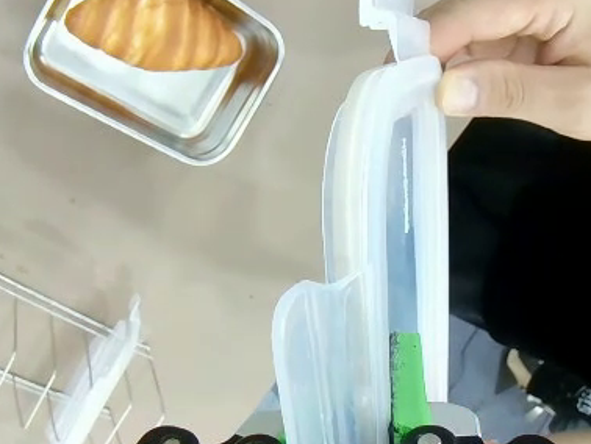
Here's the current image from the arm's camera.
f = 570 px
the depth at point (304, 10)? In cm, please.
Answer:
49.0 cm
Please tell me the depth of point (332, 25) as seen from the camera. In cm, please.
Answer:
50.6 cm
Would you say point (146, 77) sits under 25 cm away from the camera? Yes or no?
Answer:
no
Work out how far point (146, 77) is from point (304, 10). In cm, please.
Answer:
15.2 cm
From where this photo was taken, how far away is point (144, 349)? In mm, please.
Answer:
548 mm
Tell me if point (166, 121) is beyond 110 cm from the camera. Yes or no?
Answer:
no
